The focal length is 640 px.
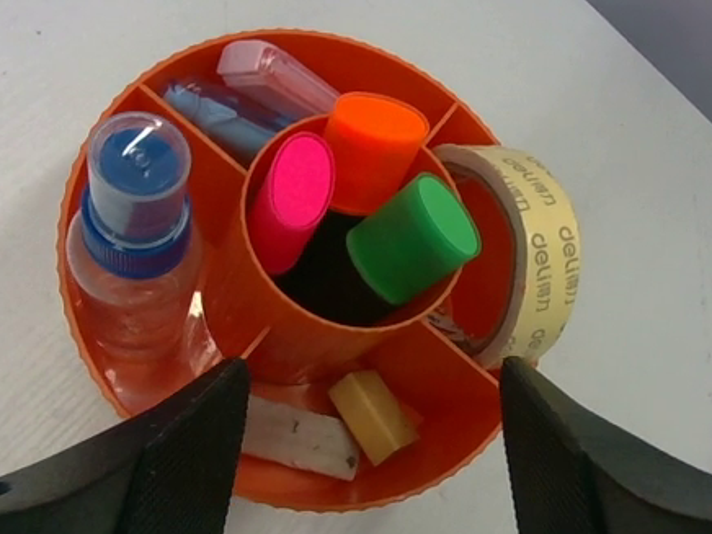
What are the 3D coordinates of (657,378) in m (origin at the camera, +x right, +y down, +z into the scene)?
(0.162, 0.060, 0.329)

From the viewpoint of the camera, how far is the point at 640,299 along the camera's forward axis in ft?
1.122

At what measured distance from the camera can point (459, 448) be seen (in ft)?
0.633

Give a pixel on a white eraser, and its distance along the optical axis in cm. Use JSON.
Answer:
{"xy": [299, 436], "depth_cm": 22.5}

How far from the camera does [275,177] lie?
0.489 ft

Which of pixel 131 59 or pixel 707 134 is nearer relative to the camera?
pixel 131 59

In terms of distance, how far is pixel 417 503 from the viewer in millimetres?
269

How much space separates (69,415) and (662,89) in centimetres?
38.3

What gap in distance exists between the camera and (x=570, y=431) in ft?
0.310

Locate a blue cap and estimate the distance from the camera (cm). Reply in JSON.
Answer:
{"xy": [134, 229], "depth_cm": 12.6}

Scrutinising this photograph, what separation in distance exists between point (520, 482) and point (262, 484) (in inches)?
4.26

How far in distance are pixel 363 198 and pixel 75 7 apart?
19.5 cm

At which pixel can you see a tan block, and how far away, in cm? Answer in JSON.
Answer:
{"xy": [374, 413], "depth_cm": 22.1}

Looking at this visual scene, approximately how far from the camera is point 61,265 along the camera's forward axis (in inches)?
6.48

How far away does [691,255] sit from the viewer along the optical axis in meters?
0.364

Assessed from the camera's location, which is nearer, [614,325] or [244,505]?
[244,505]

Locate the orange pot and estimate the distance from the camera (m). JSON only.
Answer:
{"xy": [366, 490], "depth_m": 0.200}

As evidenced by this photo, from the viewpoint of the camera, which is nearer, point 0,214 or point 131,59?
point 0,214

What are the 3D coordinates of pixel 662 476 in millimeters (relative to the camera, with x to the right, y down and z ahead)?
(39, 27, 77)

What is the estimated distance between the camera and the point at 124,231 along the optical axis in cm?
12.7

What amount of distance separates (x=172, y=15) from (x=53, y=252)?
126 mm
